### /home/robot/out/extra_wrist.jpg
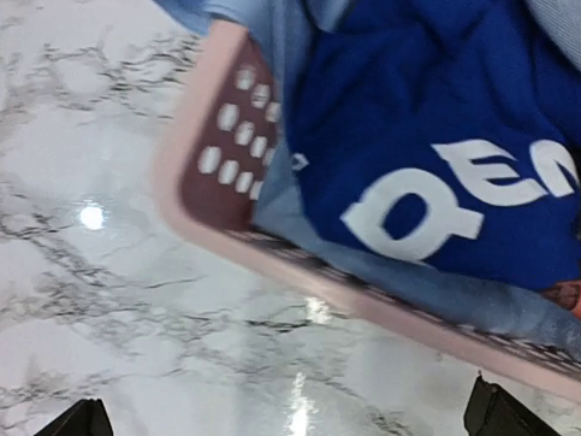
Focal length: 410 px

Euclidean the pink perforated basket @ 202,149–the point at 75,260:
14 centimeters.
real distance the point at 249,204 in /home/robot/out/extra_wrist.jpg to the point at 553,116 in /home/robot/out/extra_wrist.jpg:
11 centimeters.
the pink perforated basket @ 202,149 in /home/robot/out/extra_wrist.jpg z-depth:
12 centimeters.
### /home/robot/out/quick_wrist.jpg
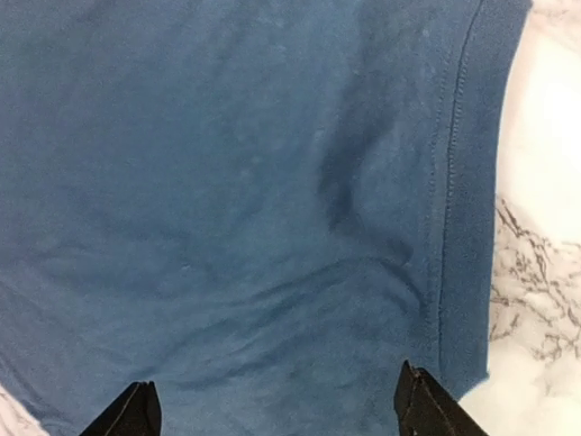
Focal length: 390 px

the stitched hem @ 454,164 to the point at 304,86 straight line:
7 centimeters.
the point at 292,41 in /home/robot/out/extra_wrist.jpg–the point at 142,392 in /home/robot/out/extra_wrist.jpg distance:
18 centimeters.
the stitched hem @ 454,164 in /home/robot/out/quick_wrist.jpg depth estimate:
14 centimeters.
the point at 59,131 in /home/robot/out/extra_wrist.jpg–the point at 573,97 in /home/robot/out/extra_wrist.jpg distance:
26 centimeters.
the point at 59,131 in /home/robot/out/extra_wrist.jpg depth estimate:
22 centimeters.
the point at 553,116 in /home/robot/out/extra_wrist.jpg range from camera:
12 centimeters.
